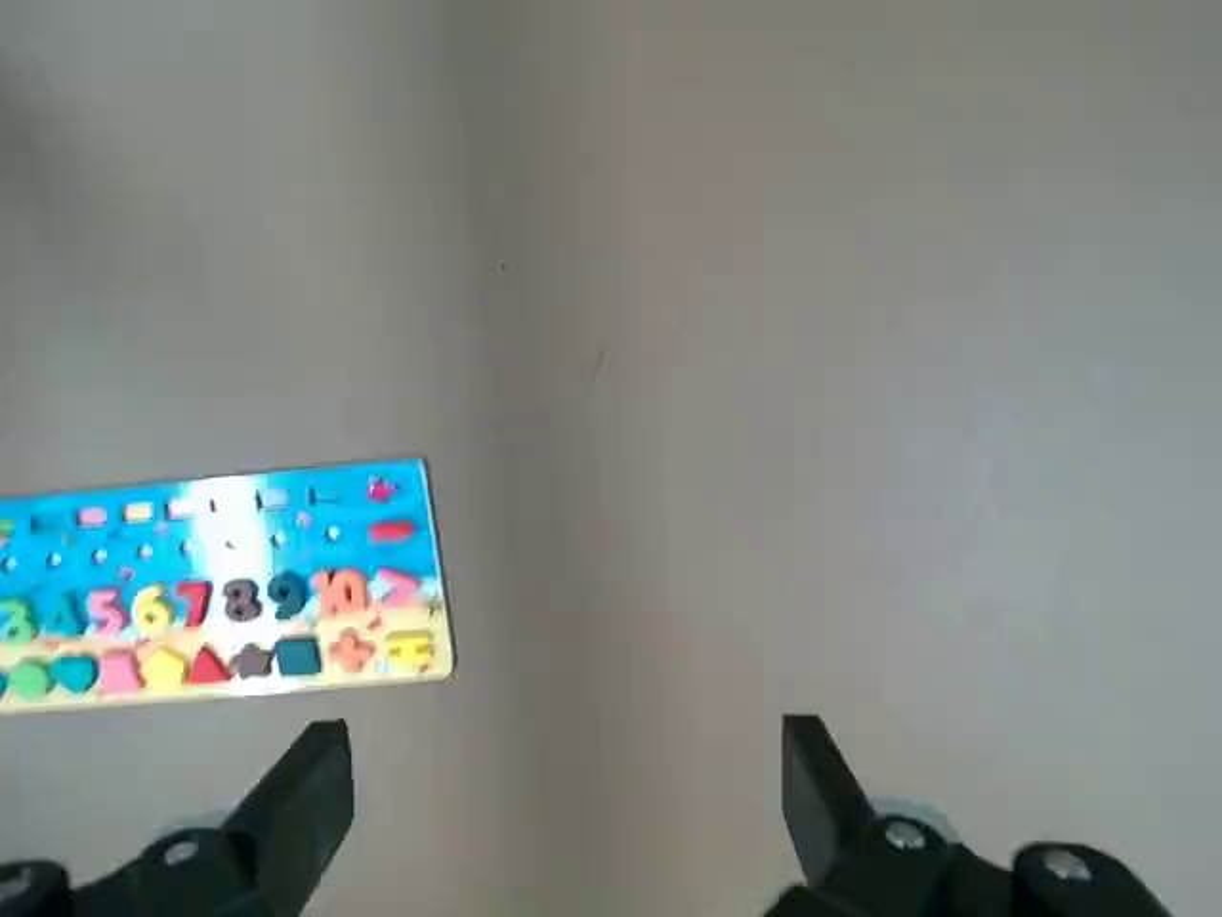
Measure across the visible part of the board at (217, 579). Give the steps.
Actual size ~ 18.4 cm
Opposite edges: (209, 478), (228, 697)
Size in the image = sqrt((228 - 209)**2 + (697 - 478)**2) = 220 px
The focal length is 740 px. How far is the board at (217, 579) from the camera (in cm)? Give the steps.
Depth = focal length * actual size / size in the image = 740 * 18.4 / 220 = 61.9 cm
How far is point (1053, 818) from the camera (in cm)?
59.8
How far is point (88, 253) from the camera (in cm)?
56.0
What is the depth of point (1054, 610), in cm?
57.1
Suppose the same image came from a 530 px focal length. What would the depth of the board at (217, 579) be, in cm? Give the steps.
Depth = focal length * actual size / size in the image = 530 * 18.4 / 220 = 44.3 cm
